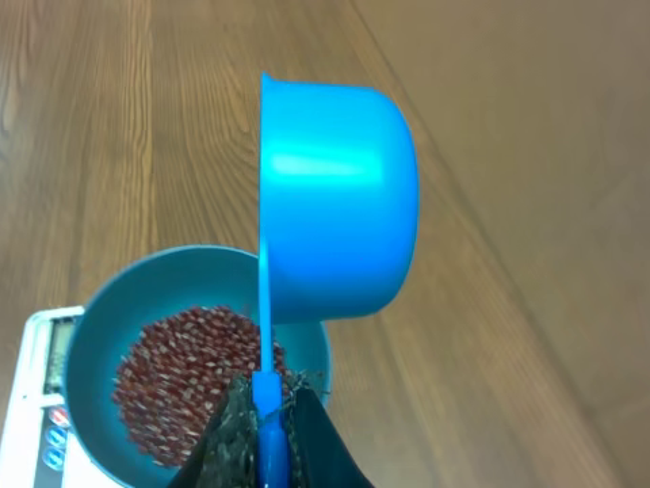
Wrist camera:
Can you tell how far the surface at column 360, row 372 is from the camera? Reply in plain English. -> About 0.400 m.
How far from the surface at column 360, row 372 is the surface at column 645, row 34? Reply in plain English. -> Roughly 0.355 m.
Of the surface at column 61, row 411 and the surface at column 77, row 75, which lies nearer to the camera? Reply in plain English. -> That's the surface at column 61, row 411.
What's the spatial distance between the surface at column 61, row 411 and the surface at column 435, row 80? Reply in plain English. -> The distance is about 0.584 m.
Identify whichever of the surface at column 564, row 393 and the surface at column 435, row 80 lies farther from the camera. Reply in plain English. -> The surface at column 435, row 80, I'd say.
